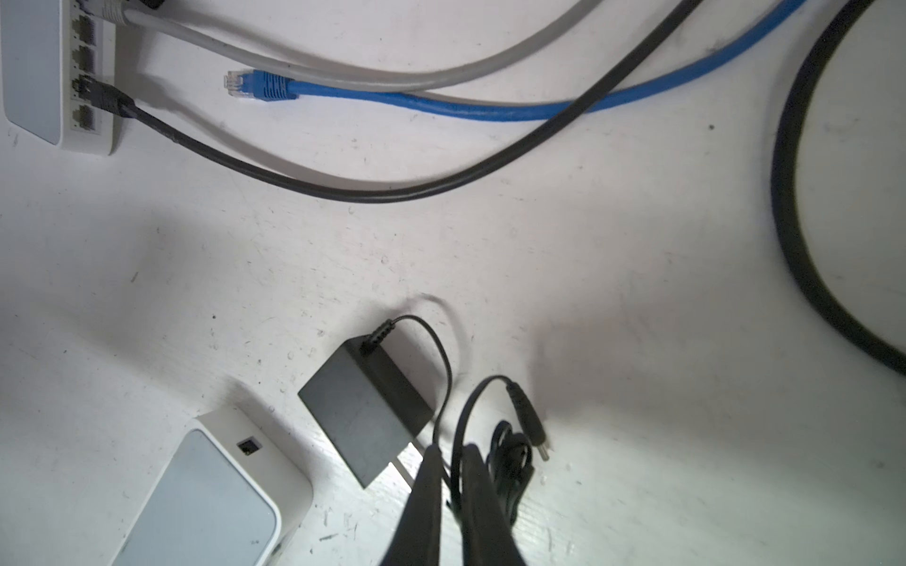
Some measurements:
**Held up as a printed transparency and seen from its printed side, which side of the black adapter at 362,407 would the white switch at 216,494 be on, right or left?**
left

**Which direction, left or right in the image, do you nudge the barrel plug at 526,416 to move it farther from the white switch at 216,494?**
right

